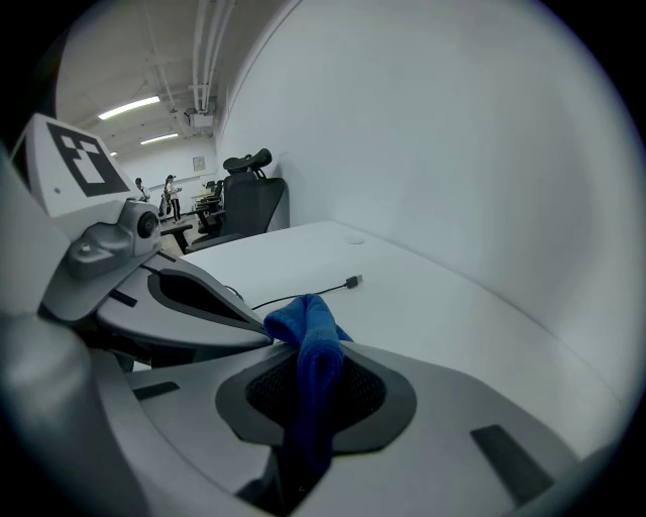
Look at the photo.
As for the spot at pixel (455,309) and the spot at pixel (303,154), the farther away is the spot at pixel (303,154).
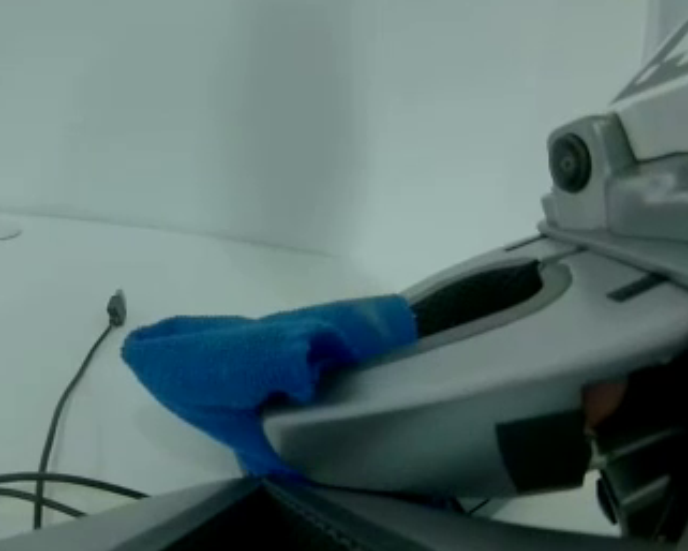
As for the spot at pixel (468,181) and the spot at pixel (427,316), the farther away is the spot at pixel (468,181).
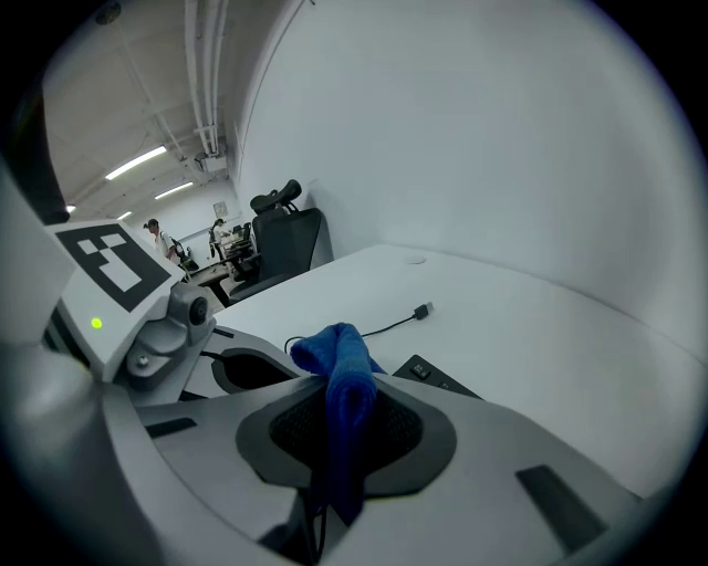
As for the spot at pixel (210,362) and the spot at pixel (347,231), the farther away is the spot at pixel (347,231).
